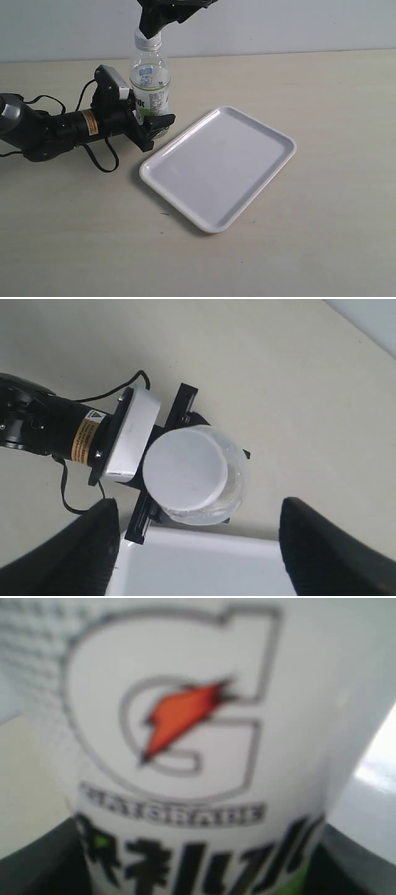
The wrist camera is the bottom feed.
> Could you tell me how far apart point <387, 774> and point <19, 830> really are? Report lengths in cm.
roughly 23.5 cm
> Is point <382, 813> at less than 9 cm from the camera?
No
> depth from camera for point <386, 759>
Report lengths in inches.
Roughly 8.1 in.
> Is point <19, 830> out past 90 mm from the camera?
Yes
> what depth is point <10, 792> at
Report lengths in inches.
About 8.6 in.
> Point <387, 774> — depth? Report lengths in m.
0.195 m.
